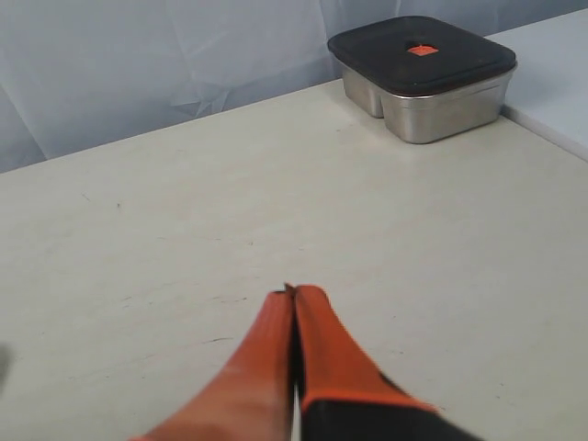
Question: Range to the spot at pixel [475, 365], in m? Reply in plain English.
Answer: Relative to the camera, the spot at pixel [475, 365] sits at a depth of 0.29 metres.

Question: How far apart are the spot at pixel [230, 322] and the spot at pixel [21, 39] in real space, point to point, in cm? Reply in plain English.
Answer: The spot at pixel [21, 39] lies at a distance from the spot at pixel [230, 322] of about 49 centimetres.

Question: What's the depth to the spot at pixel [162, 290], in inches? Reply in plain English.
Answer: In camera coordinates, the spot at pixel [162, 290] has a depth of 15 inches.

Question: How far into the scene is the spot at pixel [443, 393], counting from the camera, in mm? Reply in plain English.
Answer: The spot at pixel [443, 393] lies at roughly 274 millimetres from the camera.

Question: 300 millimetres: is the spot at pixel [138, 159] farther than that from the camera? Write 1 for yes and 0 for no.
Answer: 1

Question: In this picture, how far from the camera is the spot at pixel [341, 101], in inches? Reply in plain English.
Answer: The spot at pixel [341, 101] is at a depth of 25 inches.

